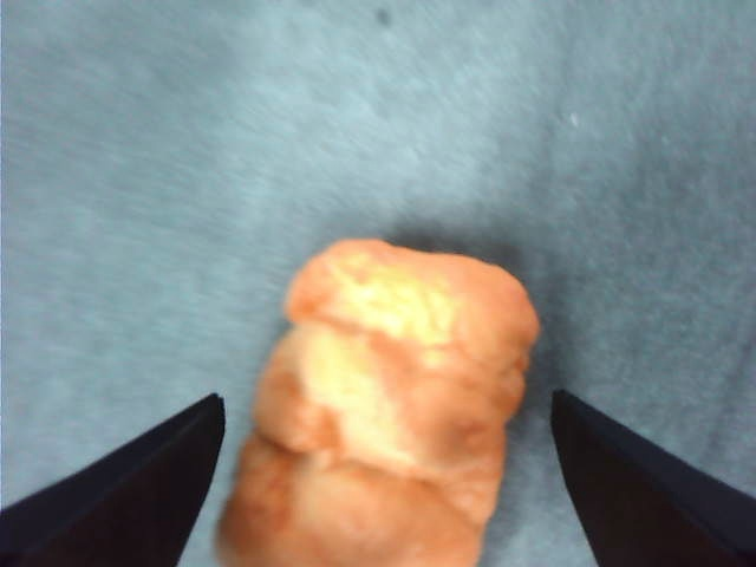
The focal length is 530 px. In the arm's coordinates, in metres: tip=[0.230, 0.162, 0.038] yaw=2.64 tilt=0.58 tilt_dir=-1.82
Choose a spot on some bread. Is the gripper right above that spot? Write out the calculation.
Bread: pixel (390, 415)
Going straight down, the gripper lands at: (391, 409)
Error right in the image ≈ 0.004 m
Error up in the image ≈ 0.000 m
Image right, in the arm's axes = (cos(yaw), sin(yaw)) = (cos(2.64), sin(2.64)) = (-0.877, 0.481)
Image up, in the arm's axes = (-sin(yaw), cos(yaw)) = (-0.481, -0.877)
Move = error right * image right + error up * image up = 0.004 * (-0.877, 0.481) + 0.000 * (-0.481, -0.877) = (-0.004, 0.002) m
Goal = tip + move = (0.230, 0.162) + (-0.004, 0.002) = (0.226, 0.164) m
Distance to move = sqrt((-0.004)^2 + 0.002^2) = 0.004 m
Lined up (within 0.02 m)? 0.004 < 0.02, so yes
